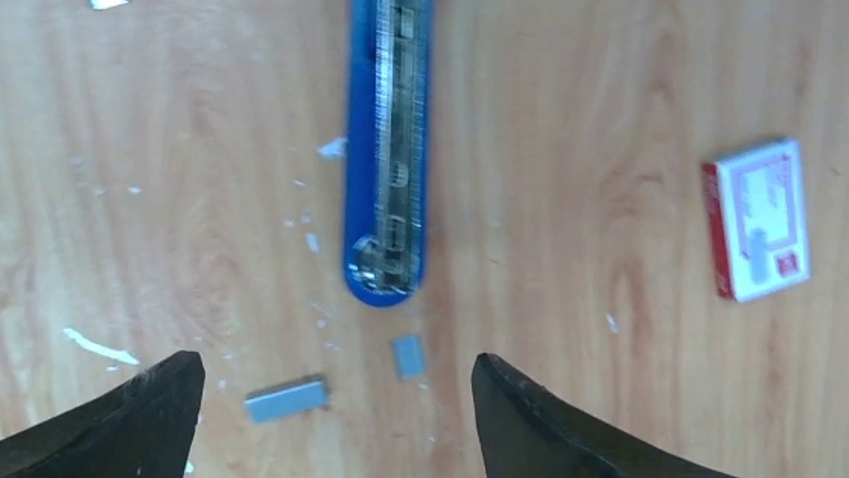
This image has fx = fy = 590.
Query: longest dimension the small red-and-white box
In cm, please.
Result: approx. 7.1 cm
Query: For my lab report, what is the width of the small red-and-white box in cm?
Result: approx. 4.3 cm
